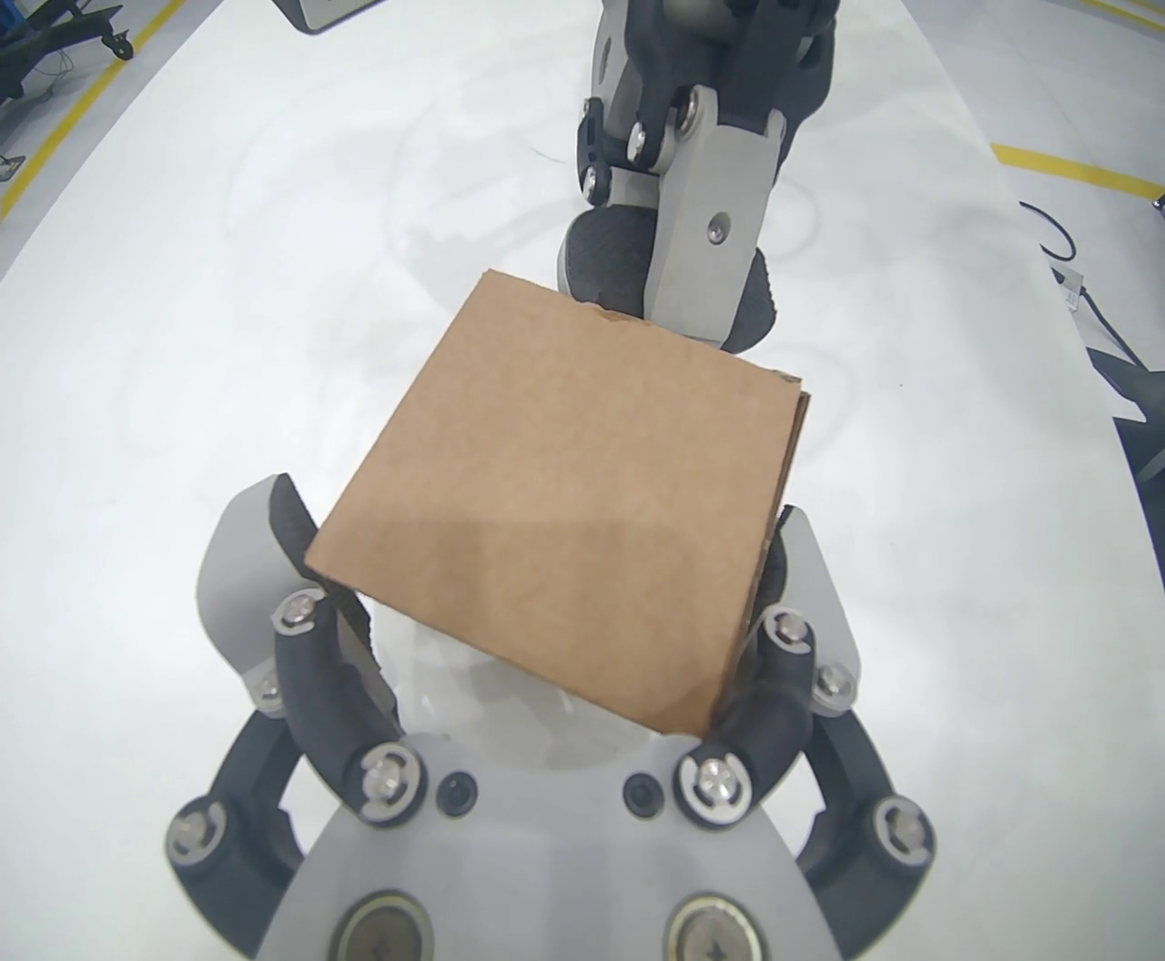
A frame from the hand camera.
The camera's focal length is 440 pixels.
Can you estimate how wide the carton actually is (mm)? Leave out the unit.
82
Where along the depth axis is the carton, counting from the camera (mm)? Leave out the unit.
85
